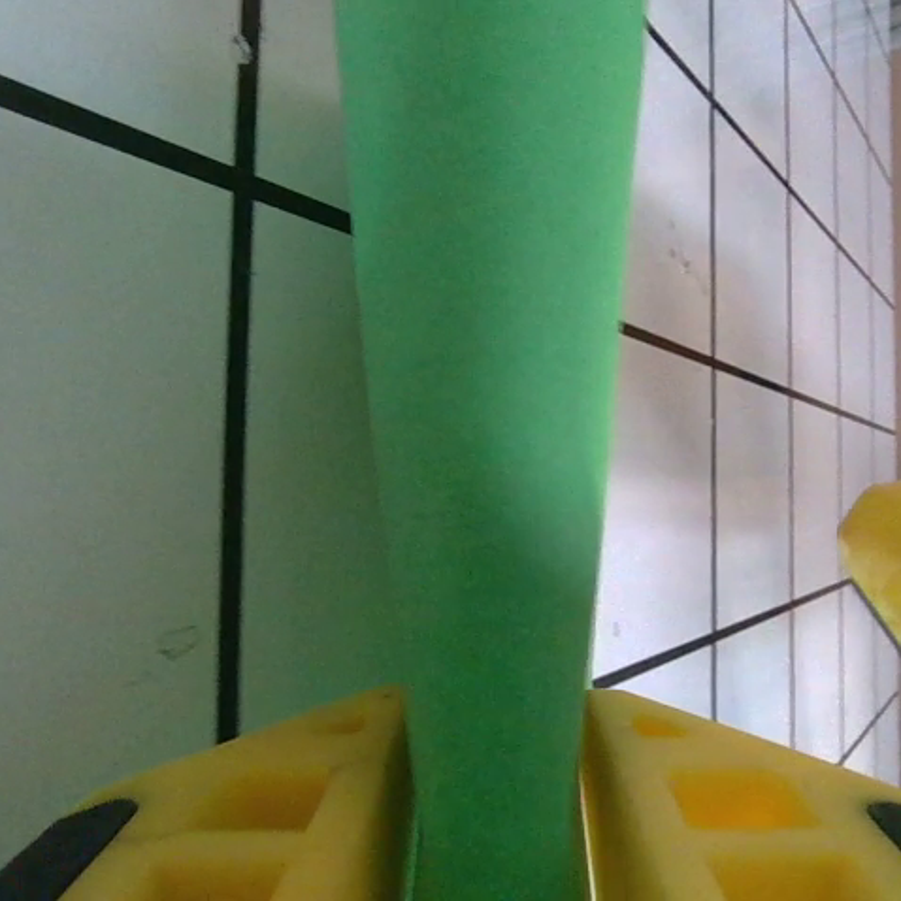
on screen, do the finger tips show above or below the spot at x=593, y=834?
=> In the image, the finger tips are above the spot at x=593, y=834.
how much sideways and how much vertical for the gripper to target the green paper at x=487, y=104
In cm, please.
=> 0.1 cm to the left and 7.1 cm up, then it's aligned.
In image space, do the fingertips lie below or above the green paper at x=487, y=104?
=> The fingertips appear below the green paper at x=487, y=104 in the photo.
